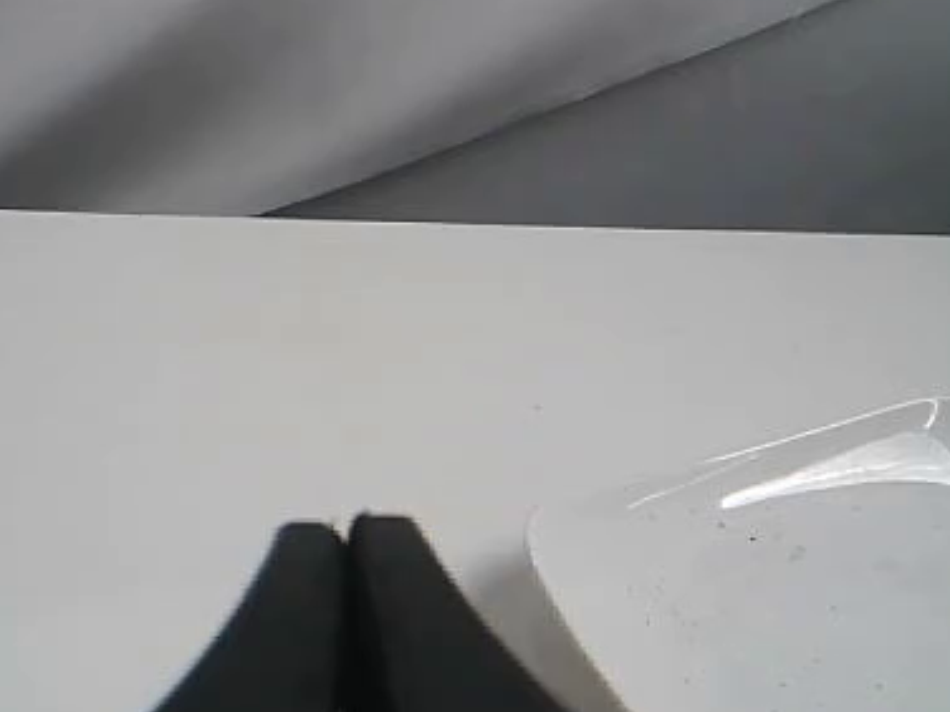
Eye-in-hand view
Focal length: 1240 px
By how much should the gripper move forward to bring its tips level with the plate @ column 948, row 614 (cm)? Tell me briefly. 23.1 cm more.
left or right of the jaws: the plate
Tell me briefly. right
